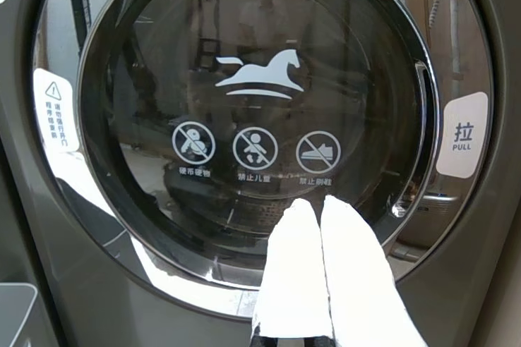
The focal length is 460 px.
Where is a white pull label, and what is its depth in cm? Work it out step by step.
Location: (465, 118)
Endpoints: (457, 177), (469, 95)
Span in the image = sqrt((469 - 457)^2 + (177 - 95)^2) = 83 px
Physical span ≈ 9.4 cm
Distance = focal length * physical span / span in the image = 460 * 9.4 / 83 = 52.1 cm
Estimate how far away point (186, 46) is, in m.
0.50
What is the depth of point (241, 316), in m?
0.68
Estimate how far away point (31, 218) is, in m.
0.66
